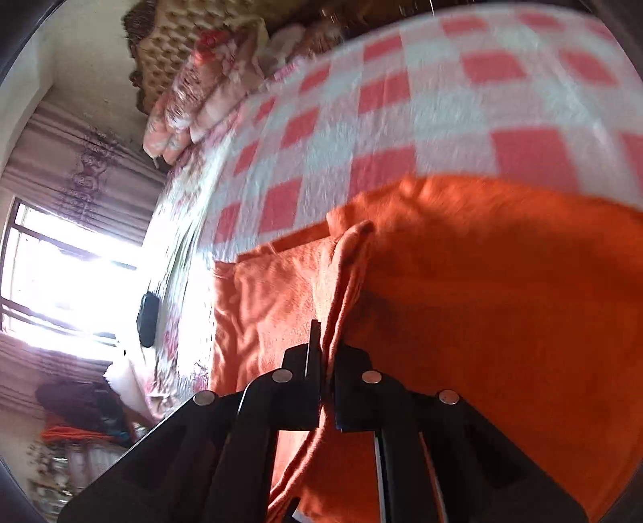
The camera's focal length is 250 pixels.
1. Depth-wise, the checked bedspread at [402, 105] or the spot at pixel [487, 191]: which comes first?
the spot at pixel [487, 191]
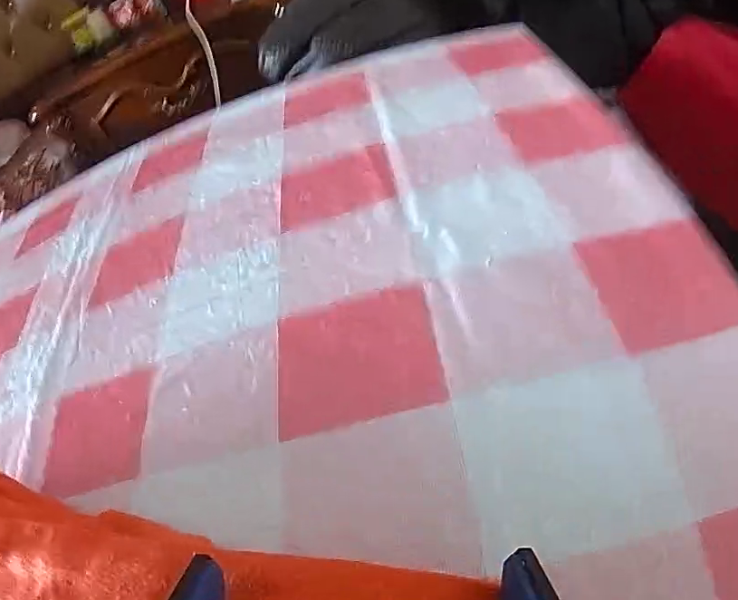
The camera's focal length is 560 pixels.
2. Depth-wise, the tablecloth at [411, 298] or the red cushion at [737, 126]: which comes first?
the tablecloth
